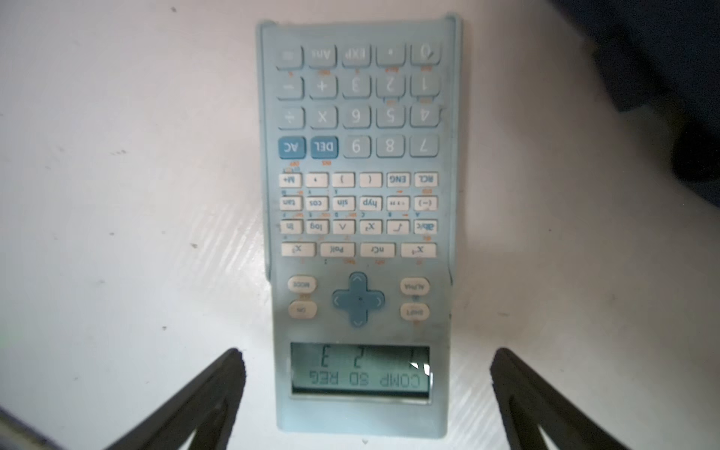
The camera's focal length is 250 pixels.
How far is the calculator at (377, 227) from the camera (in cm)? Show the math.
Actual size ~ 7.8 cm
Opposite edges: (264, 229), (455, 226)
Size in the image = sqrt((455 - 264)**2 + (229 - 226)**2) = 191 px
Depth = focal length * actual size / size in the image = 250 * 7.8 / 191 = 10.2 cm
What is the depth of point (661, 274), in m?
0.113
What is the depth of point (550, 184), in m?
0.111
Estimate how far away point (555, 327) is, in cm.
11.7
